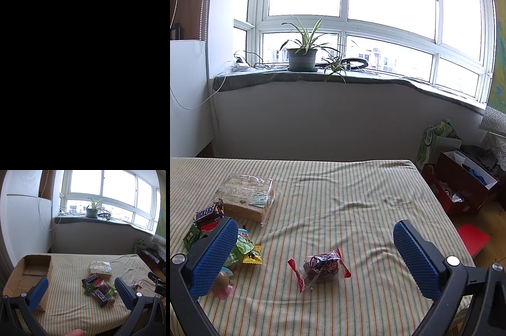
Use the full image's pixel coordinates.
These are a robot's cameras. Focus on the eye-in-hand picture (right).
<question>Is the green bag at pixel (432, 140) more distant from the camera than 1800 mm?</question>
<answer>No.</answer>
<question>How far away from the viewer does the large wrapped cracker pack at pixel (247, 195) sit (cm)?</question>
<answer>About 29.5 cm.</answer>
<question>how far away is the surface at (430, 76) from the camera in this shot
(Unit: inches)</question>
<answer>About 57.2 in.</answer>
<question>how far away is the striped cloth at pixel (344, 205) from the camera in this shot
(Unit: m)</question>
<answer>About 0.354 m.</answer>
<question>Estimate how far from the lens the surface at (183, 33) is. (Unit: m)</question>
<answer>About 0.461 m.</answer>
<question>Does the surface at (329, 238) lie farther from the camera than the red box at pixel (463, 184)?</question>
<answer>No.</answer>
